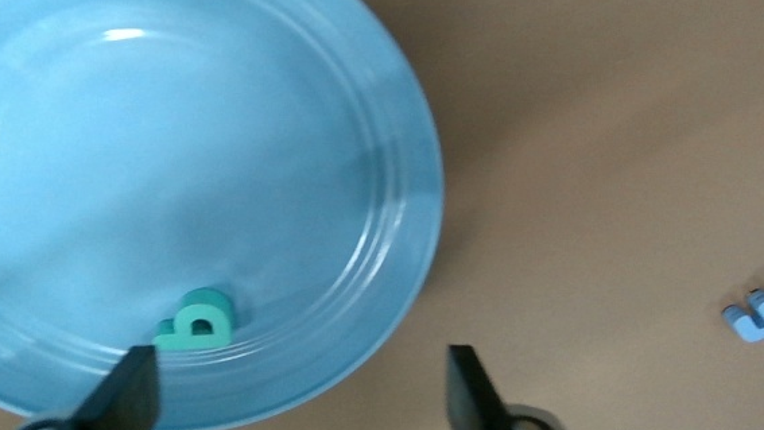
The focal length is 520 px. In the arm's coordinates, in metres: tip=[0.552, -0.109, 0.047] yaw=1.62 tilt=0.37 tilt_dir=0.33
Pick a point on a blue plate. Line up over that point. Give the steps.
Blue plate: at (158, 109)
Spot straight below the gripper: (297, 270)
Error right in the picture ≈ -0.043 m
Error up in the picture ≈ 0.069 m
Picture right, in the arm's axes = (cos(yaw), sin(yaw)) = (cos(1.62), sin(1.62)) = (-0.049, 0.999)
Picture up, in the arm's axes = (-sin(yaw), cos(yaw)) = (-0.999, -0.049)
Move = error right * picture right + error up * picture up = -0.043 * (-0.049, 0.999) + 0.069 * (-0.999, -0.049) = (-0.067, -0.046) m
Goal = tip + move = (0.552, -0.109) + (-0.067, -0.046) = (0.485, -0.155) m
Distance to move = sqrt((-0.067)^2 + (-0.046)^2) = 0.081 m
Lined up before the move (within 0.02 m)? 0.081 >= 0.02, so no
